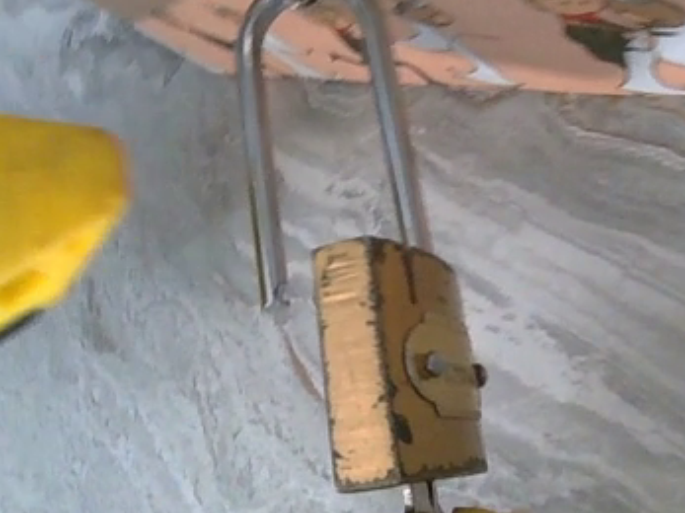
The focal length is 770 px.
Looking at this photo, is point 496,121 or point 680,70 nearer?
point 680,70

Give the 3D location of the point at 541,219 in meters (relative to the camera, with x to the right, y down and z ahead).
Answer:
(0.038, -0.007, 0.145)

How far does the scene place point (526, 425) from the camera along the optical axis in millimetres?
135

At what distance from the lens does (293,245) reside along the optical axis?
7.62 inches

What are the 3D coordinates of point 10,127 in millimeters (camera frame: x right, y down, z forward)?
(-61, -24, 149)

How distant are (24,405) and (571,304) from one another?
0.201 meters

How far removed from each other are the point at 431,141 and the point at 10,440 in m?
0.182

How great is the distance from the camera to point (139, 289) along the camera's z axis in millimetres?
238

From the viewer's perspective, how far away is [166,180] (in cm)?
24.4

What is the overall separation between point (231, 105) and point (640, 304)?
143mm

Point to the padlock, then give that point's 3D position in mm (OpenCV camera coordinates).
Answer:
(395,364), at (6, 11, 79)

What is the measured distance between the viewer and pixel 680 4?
0.321ft

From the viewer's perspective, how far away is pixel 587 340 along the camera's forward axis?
131 millimetres

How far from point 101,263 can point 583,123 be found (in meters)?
0.170

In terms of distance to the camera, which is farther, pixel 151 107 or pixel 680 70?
pixel 151 107

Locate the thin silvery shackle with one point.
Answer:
(320, 12)

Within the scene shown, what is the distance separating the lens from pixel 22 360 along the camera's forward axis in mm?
277

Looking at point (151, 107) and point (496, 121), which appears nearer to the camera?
point (496, 121)

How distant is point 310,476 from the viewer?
168 mm
